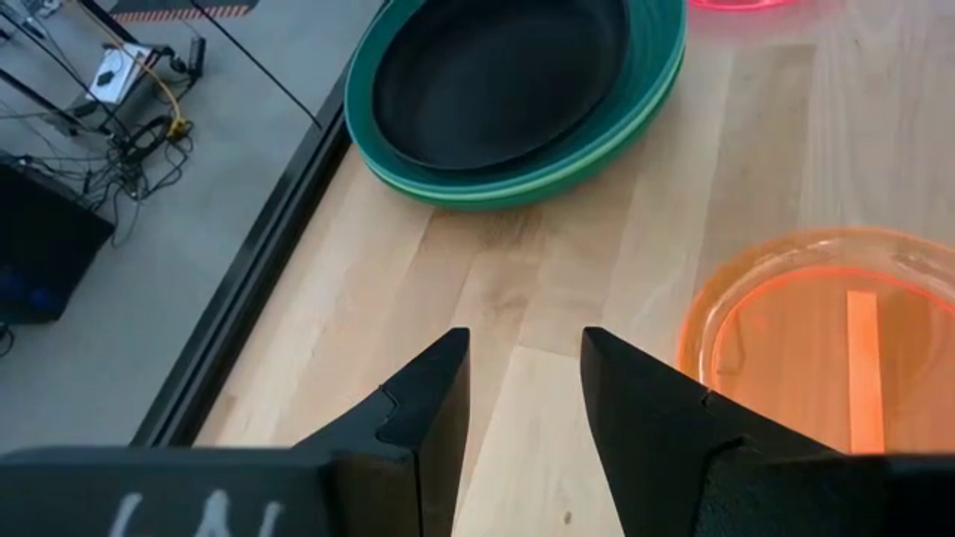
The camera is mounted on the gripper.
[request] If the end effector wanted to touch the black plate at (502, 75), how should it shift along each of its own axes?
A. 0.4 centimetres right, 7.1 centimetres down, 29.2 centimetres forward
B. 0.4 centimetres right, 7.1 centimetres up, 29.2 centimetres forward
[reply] B. 0.4 centimetres right, 7.1 centimetres up, 29.2 centimetres forward
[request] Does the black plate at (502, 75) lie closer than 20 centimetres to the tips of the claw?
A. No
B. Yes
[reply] A. No
